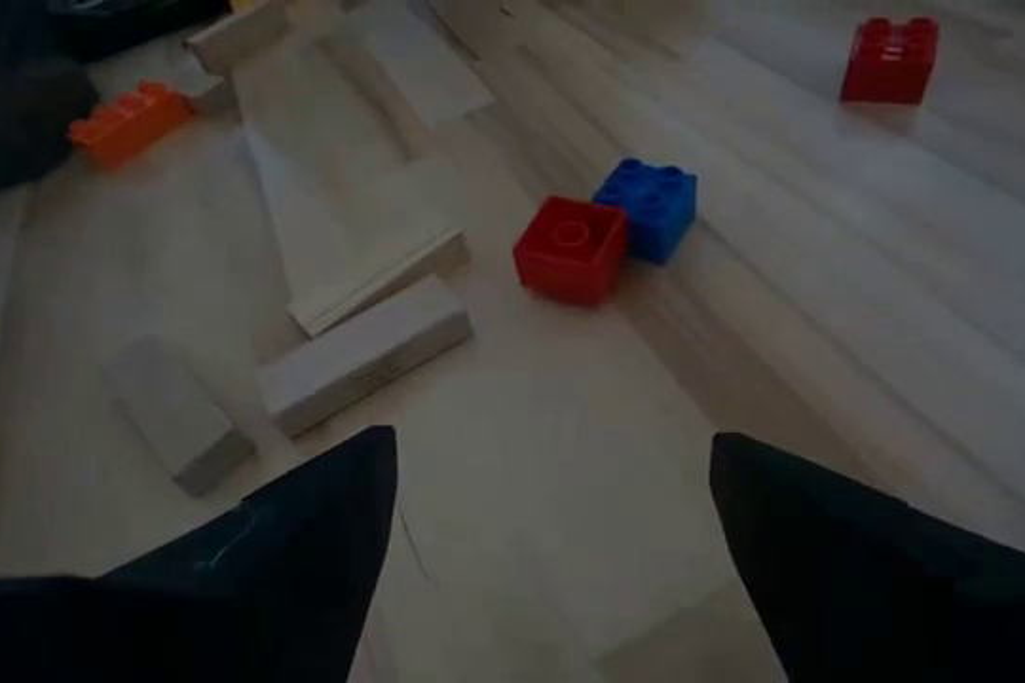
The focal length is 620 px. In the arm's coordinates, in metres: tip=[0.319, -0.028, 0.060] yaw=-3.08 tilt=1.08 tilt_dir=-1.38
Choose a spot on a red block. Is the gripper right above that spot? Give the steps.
Red block: pixel (570, 247)
Spot straight below the gripper: (603, 589)
Error right in the image ≈ 0.002 m
Error up in the image ≈ 0.111 m
Image right, in the arm's axes = (cos(yaw), sin(yaw)) = (cos(-3.08), sin(-3.08)) = (-0.998, -0.062)
Image up, in the arm's axes = (-sin(yaw), cos(yaw)) = (0.062, -0.998)
Move = error right · image right + error up · image up = 0.002 · (-0.998, -0.062) + 0.111 · (0.062, -0.998) = (0.005, -0.111) m
New position = tip + move = (0.319, -0.028) + (0.005, -0.111) = (0.324, -0.139) m
Distance to move = √(0.005² + (-0.111)²) = 0.111 m
Lined up (within 0.02 m)? 0.111 ≥ 0.02, so no
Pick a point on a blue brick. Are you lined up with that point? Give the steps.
Blue brick: pixel (652, 190)
Spot straight below the gripper: (603, 589)
Error right in the image ≈ 0.035 m
Error up in the image ≈ 0.137 m
Image right, in the arm's axes = (cos(yaw), sin(yaw)) = (cos(-3.08), sin(-3.08)) = (-0.998, -0.062)
Image up, in the arm's axes = (-sin(yaw), cos(yaw)) = (0.062, -0.998)
Move = error right · image right + error up · image up = 0.035 · (-0.998, -0.062) + 0.137 · (0.062, -0.998) = (-0.026, -0.139) m
New position = tip + move = (0.319, -0.028) + (-0.026, -0.139) = (0.293, -0.167) m
Distance to move = √((-0.026)² + (-0.139)²) = 0.141 m
Lined up (within 0.02 m)? 0.141 ≥ 0.02, so no
